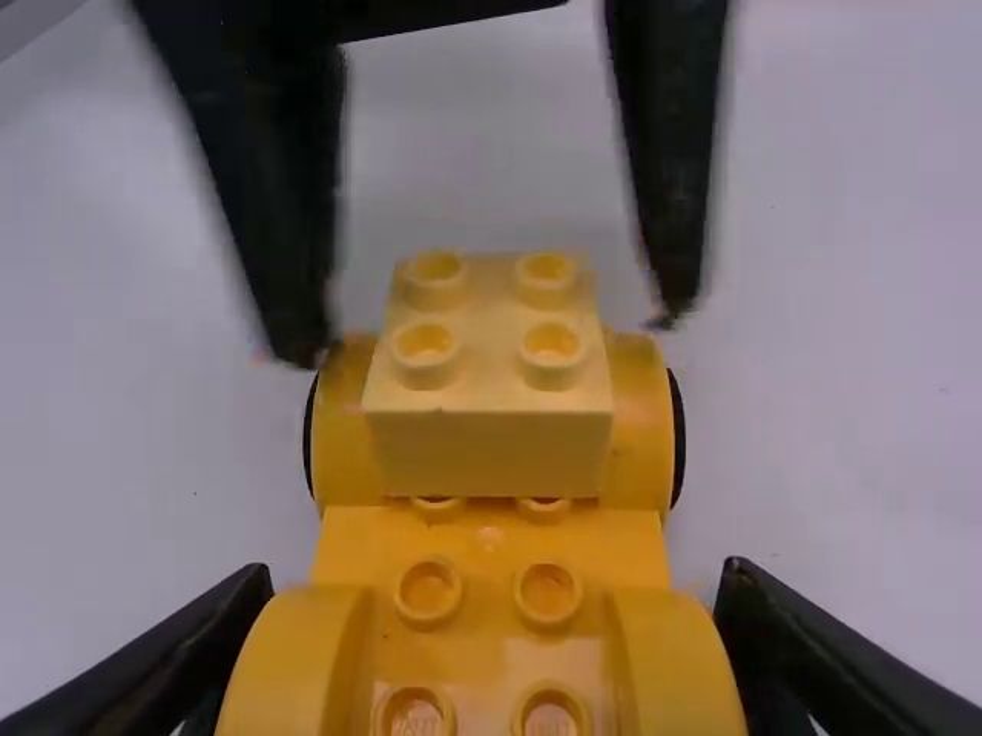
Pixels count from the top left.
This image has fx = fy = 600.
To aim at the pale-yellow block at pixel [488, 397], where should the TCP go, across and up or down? 0.001 meters to the left; 0.036 meters up
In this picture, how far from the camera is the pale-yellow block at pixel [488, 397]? ~0.078 meters
